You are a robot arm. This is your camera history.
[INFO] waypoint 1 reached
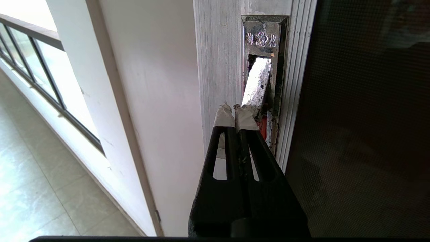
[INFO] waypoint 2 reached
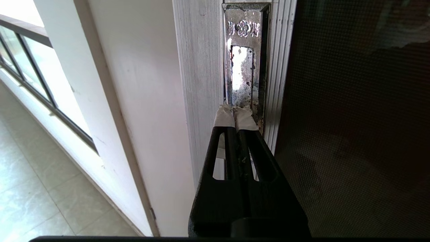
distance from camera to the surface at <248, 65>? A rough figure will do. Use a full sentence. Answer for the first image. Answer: The range from the camera to the surface at <248, 65> is 14 centimetres.
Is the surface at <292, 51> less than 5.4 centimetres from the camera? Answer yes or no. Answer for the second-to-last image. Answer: no
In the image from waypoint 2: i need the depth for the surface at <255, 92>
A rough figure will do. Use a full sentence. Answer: The image puts the surface at <255, 92> at a depth of 13 centimetres.
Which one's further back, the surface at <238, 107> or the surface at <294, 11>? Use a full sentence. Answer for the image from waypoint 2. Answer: When the surface at <238, 107> and the surface at <294, 11> are compared by camera distance, the farther is the surface at <238, 107>.
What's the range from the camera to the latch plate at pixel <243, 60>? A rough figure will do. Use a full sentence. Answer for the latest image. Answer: Relative to the camera, the latch plate at pixel <243, 60> sits at a depth of 13 centimetres.
